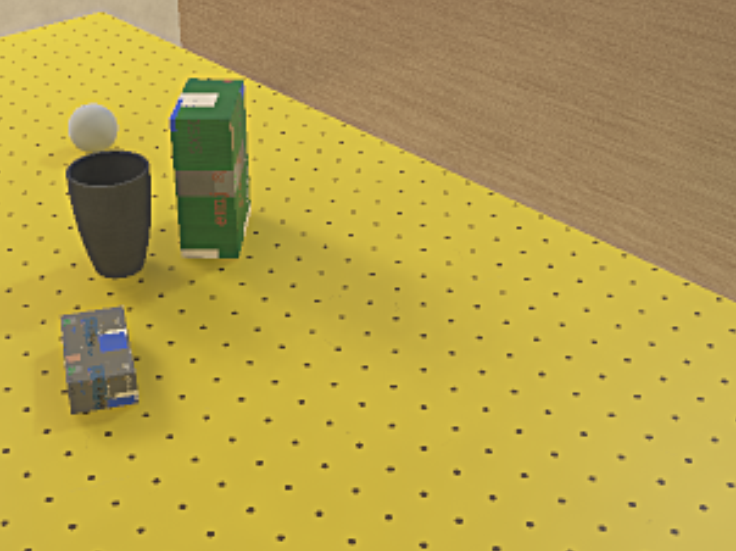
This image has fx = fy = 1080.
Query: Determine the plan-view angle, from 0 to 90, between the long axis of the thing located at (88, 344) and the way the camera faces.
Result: 17 deg.
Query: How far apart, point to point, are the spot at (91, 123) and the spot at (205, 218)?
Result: 20 centimeters.
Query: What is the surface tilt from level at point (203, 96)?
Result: 0 deg.
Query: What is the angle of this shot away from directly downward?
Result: 58 deg.
